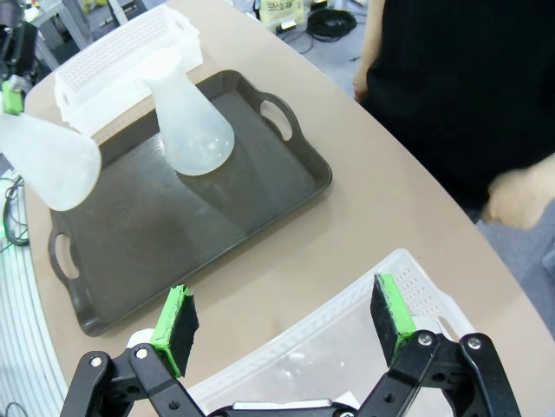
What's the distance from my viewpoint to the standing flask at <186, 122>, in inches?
14.0 inches
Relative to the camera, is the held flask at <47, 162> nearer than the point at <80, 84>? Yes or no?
Yes
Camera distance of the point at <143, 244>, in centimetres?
40.2 centimetres
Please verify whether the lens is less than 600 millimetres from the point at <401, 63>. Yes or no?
Yes
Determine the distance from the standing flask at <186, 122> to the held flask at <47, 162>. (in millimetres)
172 millimetres
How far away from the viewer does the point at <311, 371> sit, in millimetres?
317 millimetres
